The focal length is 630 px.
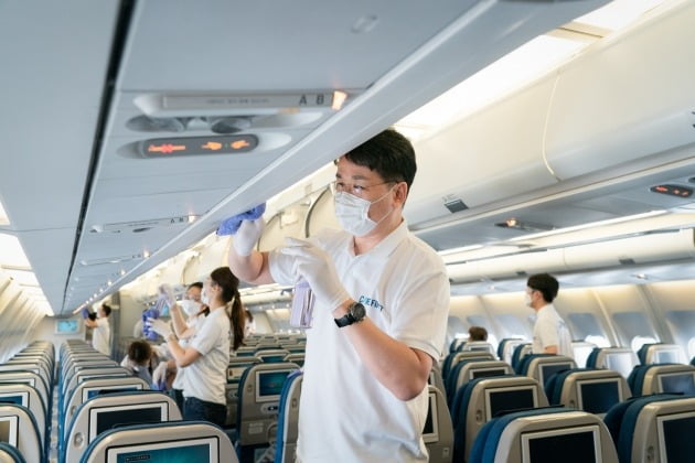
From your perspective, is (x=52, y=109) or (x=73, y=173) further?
(x=73, y=173)

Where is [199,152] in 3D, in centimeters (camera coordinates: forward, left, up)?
(191, 45, 24)

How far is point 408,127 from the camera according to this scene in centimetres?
589

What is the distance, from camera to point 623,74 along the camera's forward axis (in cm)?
342

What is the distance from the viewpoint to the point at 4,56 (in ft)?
4.27

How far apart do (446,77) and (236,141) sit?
706mm

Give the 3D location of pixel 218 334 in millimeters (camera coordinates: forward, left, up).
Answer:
(5117, 1038, -833)

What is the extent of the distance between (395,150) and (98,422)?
1.99m

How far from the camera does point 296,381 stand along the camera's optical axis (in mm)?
3898

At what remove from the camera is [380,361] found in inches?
74.7

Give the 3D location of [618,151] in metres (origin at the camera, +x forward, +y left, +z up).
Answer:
(3.50, -1.50, 0.44)

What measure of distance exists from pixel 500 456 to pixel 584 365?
32.8 ft

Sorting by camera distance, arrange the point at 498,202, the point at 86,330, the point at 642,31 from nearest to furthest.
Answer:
the point at 642,31, the point at 498,202, the point at 86,330

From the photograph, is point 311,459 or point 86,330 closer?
point 311,459

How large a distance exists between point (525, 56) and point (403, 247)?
8.31 ft

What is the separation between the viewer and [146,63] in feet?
4.20

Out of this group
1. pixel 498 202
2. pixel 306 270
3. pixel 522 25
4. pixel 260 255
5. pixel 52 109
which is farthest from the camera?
pixel 498 202

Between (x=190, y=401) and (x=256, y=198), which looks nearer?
(x=256, y=198)

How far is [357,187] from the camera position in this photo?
2.29m

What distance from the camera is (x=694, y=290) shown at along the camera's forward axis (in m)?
9.46

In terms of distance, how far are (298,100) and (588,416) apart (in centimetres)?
175

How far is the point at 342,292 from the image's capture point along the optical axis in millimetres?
2049

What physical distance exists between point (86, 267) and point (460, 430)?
4.13m
